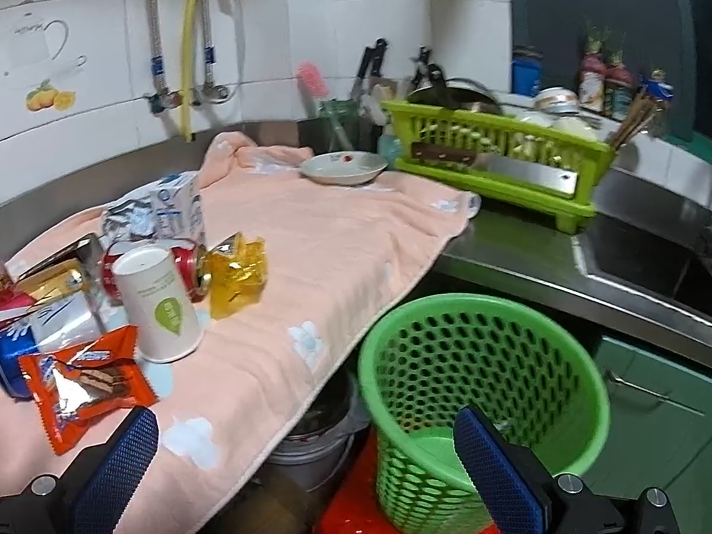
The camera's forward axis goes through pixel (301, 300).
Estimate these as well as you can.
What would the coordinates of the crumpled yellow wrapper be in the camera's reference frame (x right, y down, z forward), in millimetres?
[-61, -30, 344]

